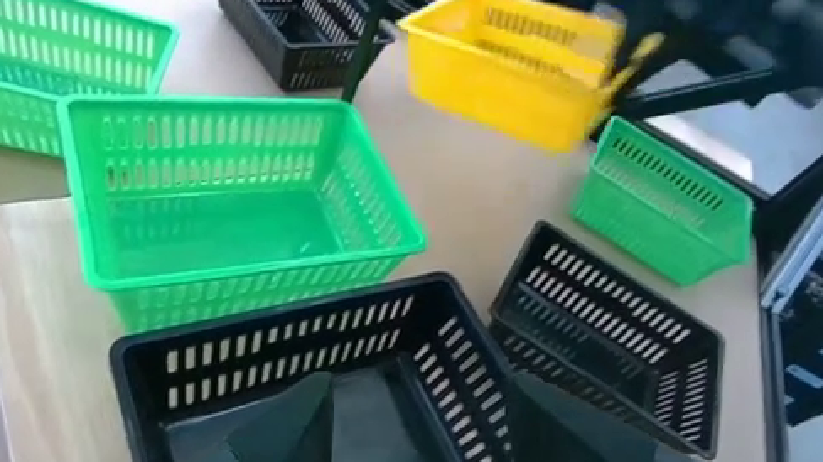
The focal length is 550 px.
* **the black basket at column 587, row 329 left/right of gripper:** right
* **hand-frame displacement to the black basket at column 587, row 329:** 6.0 in to the right / 4.2 in down / 11.3 in forward
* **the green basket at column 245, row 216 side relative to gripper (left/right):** left
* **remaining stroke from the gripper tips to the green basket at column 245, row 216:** 8.9 in
